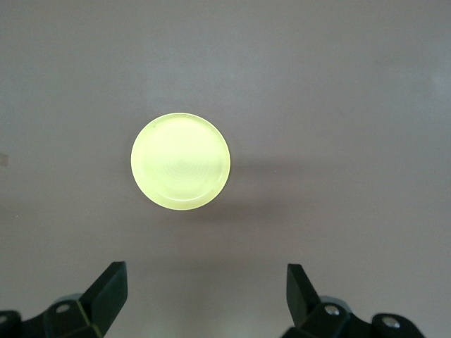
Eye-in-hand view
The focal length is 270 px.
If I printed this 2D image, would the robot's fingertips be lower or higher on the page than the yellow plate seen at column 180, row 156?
lower

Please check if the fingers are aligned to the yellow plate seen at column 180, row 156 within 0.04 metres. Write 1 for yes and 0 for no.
0

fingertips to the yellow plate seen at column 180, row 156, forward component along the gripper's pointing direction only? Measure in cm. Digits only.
37.2

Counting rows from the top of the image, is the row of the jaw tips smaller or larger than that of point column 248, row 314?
smaller

